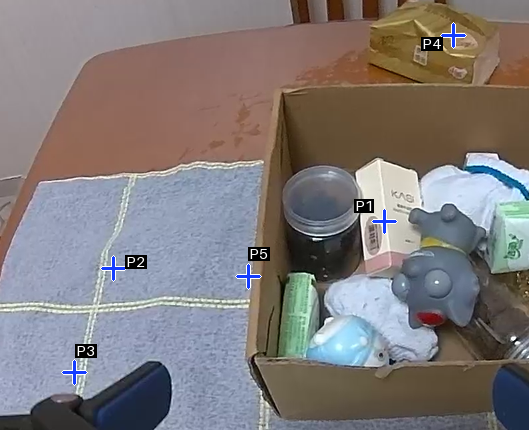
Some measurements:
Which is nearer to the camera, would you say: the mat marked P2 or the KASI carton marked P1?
the KASI carton
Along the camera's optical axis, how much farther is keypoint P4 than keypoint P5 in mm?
85 mm
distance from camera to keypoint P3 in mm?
343 mm
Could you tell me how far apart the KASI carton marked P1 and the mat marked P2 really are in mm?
227 mm
